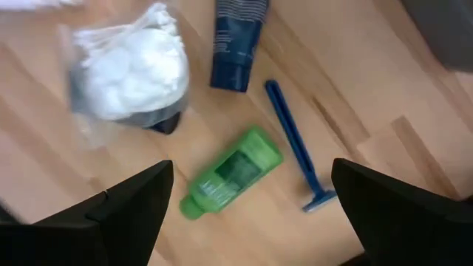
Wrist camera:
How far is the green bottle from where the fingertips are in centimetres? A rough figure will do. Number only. 8
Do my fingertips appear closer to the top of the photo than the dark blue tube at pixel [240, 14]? no
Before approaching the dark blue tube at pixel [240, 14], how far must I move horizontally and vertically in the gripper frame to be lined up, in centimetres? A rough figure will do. 1 to the left; 7 up
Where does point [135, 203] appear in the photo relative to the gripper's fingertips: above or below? below
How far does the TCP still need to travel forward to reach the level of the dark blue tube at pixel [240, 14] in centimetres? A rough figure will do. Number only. 9
